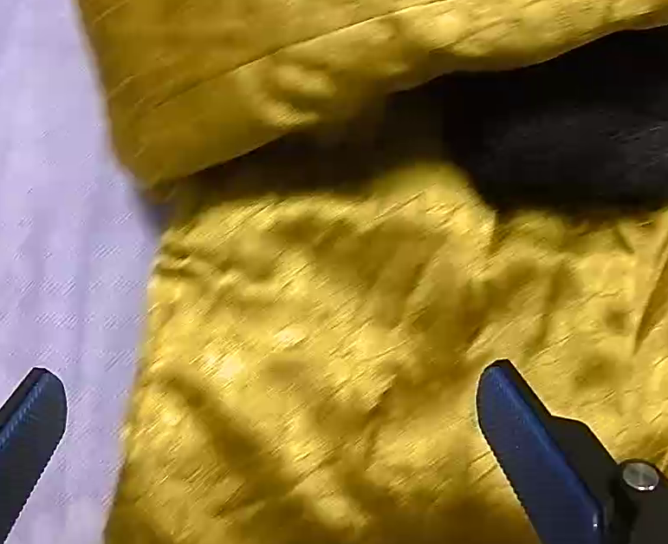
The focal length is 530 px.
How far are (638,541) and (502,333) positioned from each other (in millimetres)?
124

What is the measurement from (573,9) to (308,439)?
16.4cm

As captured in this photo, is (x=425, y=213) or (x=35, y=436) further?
(x=425, y=213)

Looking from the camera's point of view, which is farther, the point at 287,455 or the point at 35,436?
the point at 287,455

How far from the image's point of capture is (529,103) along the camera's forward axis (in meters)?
0.179

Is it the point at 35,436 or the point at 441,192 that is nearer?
the point at 35,436

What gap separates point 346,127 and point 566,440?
0.139 metres

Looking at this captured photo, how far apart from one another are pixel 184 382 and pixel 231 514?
46 millimetres

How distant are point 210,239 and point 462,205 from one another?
0.297ft

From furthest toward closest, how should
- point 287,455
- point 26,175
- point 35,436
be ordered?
point 26,175
point 287,455
point 35,436

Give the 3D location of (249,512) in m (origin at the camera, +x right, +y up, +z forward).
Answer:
(-0.025, -0.078, 0.157)

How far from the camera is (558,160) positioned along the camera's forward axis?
0.587 feet

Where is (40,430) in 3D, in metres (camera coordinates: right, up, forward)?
(-0.058, -0.034, 0.093)

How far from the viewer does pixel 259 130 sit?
0.168 metres

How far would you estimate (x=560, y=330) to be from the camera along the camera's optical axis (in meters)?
0.181

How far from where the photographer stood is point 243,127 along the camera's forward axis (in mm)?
167

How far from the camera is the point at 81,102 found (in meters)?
0.217

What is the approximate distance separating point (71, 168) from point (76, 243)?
35 mm

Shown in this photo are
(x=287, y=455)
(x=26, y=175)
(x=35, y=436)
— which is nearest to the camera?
(x=35, y=436)

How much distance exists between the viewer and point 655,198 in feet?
0.633

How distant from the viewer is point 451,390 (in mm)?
176

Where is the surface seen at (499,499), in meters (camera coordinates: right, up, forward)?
(0.058, -0.079, 0.166)

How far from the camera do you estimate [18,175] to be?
209 millimetres
